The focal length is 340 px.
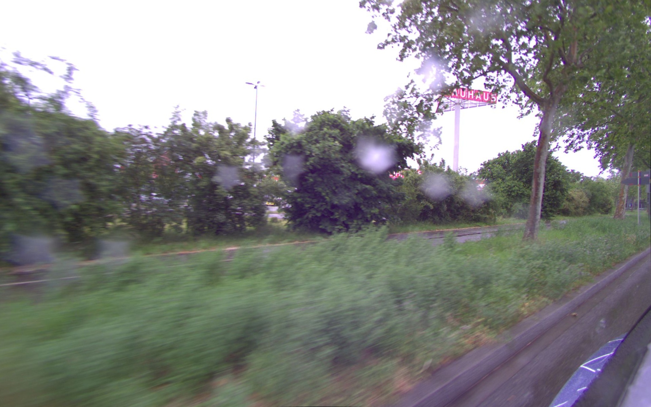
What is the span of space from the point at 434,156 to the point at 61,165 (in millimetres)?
16974

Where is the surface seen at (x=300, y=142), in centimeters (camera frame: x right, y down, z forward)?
(-72, -197, 1214)

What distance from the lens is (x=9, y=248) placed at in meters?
6.03

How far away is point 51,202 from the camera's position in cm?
665

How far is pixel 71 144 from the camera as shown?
6.96 m

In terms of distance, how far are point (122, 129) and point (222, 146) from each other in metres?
2.65

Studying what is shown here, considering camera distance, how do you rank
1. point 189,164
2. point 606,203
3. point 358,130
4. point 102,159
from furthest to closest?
point 606,203 → point 358,130 → point 189,164 → point 102,159

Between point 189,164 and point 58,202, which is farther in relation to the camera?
point 189,164

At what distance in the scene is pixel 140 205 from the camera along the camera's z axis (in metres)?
10.8

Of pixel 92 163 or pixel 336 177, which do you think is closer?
pixel 92 163

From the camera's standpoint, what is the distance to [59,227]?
6650 millimetres

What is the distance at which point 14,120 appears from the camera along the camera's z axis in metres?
6.44

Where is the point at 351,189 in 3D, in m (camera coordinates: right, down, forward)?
(1.21, -0.38, 13.43)

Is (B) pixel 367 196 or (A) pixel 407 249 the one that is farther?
(B) pixel 367 196

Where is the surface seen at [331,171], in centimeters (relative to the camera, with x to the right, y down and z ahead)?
(47, -118, 1468)

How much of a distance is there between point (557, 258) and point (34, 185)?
9.81m

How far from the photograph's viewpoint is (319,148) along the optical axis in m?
11.5

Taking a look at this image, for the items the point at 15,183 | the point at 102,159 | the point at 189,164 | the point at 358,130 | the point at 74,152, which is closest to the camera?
the point at 15,183

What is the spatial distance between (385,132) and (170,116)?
26.8 feet

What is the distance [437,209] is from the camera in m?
19.6

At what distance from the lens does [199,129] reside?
10944 millimetres

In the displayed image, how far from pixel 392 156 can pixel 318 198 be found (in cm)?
381

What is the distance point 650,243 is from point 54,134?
17.0 meters
